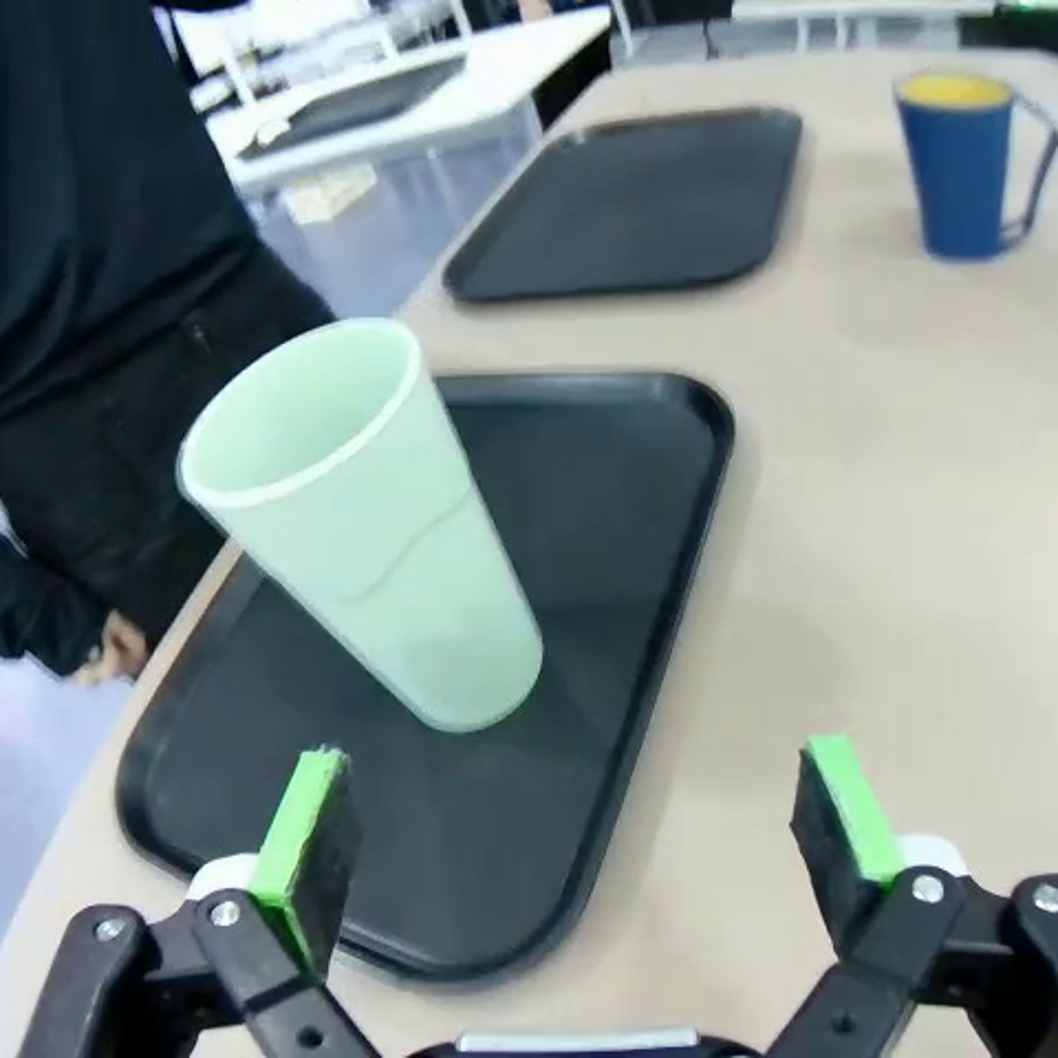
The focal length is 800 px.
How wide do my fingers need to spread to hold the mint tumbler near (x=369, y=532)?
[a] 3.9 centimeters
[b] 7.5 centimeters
b
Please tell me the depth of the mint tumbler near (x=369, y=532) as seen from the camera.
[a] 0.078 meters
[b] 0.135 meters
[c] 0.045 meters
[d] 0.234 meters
d
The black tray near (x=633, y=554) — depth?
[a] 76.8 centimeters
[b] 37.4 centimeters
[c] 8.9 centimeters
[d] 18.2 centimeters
b
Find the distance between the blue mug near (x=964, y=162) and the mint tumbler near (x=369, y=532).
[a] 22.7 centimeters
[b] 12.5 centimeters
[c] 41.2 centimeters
c
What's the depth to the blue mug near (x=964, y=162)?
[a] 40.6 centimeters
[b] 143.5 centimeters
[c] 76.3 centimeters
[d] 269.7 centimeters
a
